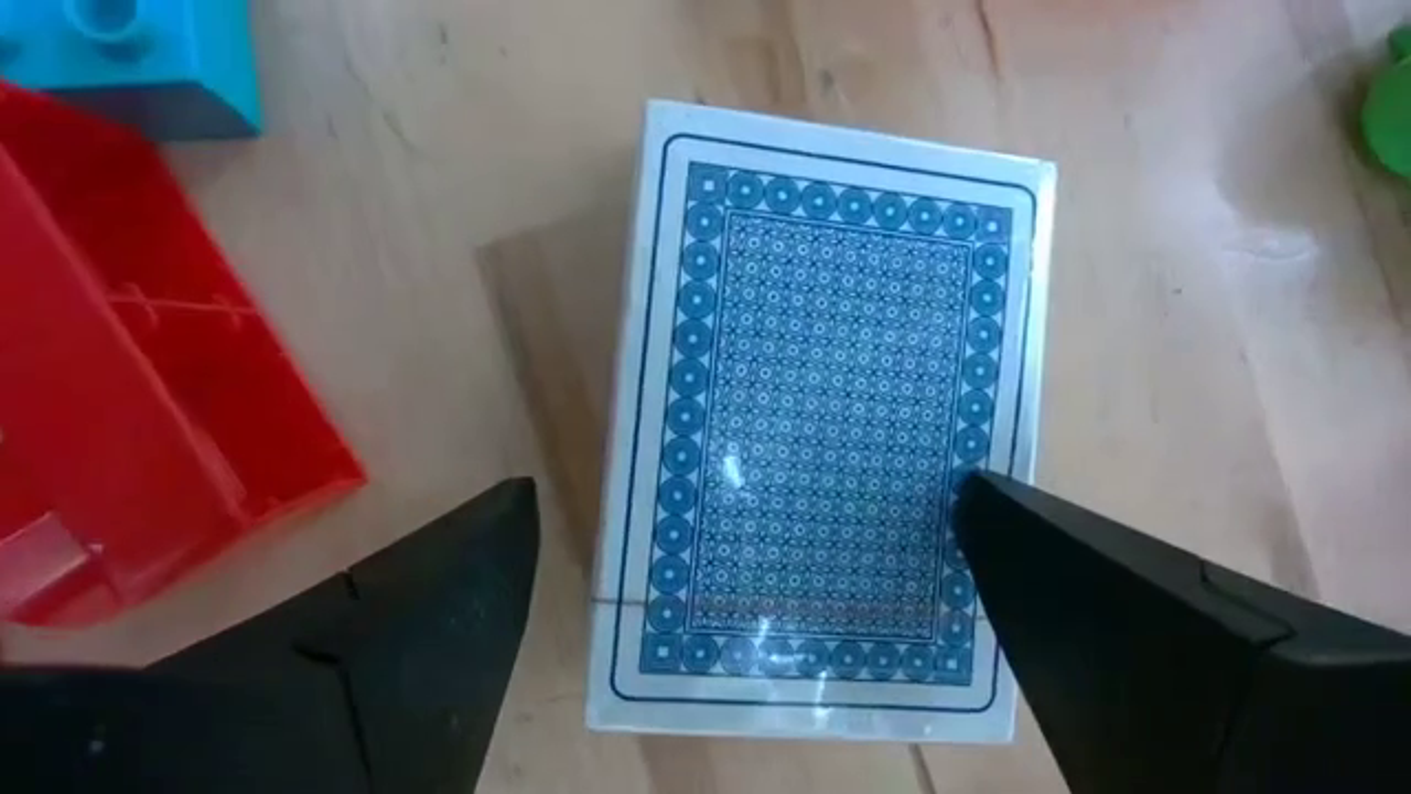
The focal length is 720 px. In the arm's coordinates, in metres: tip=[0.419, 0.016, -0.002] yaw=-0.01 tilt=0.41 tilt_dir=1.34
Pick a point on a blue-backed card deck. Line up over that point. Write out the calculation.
Blue-backed card deck: at (830, 349)
Going straight down, the gripper lands at: (770, 515)
Gap right in the picture ≈ 0.007 m
Gap up in the picture ≈ 0.025 m
Picture right, in the arm's axes = (cos(yaw), sin(yaw)) = (cos(-0.01), sin(-0.01)) = (1.000, -0.010)
Picture up, in the arm's axes = (-sin(yaw), cos(yaw)) = (0.010, 1.000)
Move = gap right × picture right + gap up × picture up = 0.007 × (1.000, -0.010) + 0.025 × (0.010, 1.000) = (0.007, 0.025) m
Target = tip + move = (0.419, 0.016) + (0.007, 0.025) = (0.426, 0.041) m
Length of the move = √(0.007² + 0.025²) = 0.026 m
Lined up before the move (within 0.02 m)? 0.026 ≥ 0.02, so no
